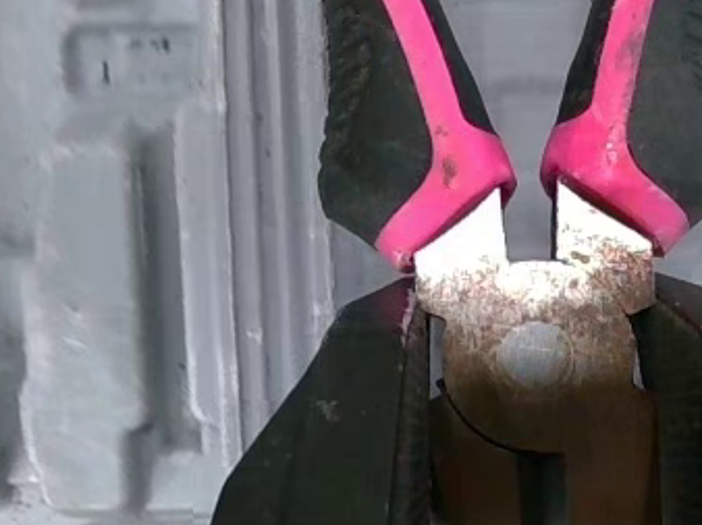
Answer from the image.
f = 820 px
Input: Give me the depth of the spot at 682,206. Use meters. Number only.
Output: 0.084
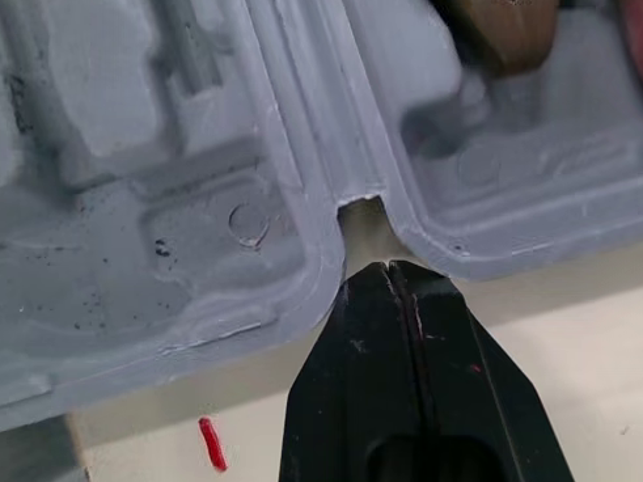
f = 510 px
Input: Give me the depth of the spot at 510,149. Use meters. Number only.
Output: 0.092
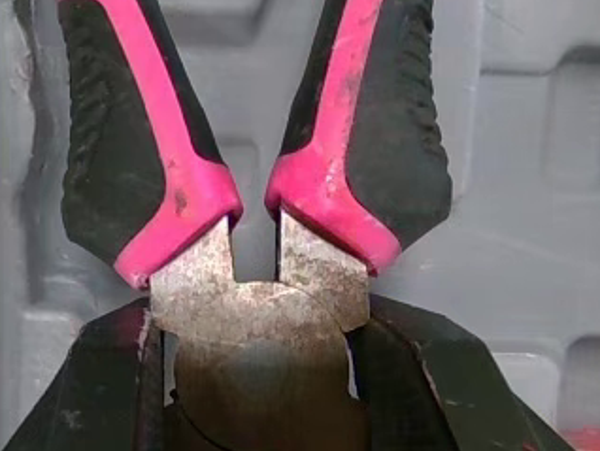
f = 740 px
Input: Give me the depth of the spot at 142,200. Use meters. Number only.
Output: 0.087
